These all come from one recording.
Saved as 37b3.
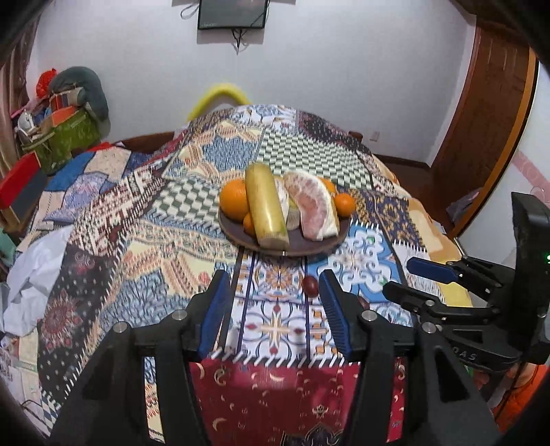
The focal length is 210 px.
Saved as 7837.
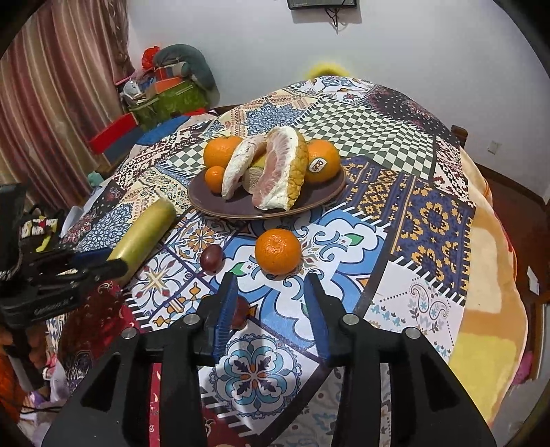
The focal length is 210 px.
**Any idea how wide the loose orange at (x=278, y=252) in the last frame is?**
Close to 0.036 m.

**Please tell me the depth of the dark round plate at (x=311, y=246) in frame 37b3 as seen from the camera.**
Depth: 0.256 m.

